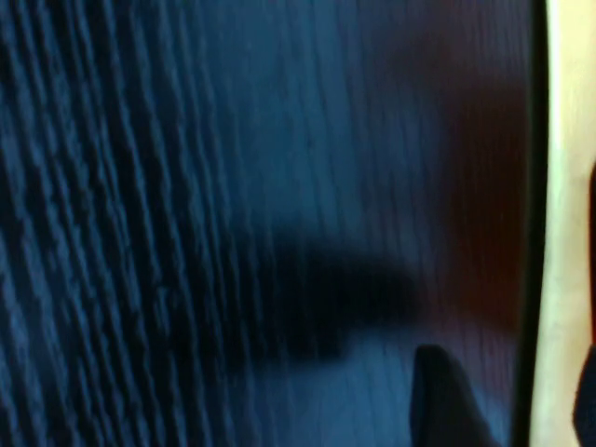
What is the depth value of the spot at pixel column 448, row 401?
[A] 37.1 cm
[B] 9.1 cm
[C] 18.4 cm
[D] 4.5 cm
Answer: B
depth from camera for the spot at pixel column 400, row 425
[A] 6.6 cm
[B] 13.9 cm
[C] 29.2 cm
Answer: B
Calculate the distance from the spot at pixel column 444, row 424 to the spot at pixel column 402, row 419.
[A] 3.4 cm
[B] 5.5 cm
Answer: B
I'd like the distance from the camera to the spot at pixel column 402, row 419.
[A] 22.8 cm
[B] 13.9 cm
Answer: B
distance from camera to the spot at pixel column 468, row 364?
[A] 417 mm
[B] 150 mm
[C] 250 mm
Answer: B
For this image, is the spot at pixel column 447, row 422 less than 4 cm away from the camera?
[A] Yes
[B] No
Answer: B
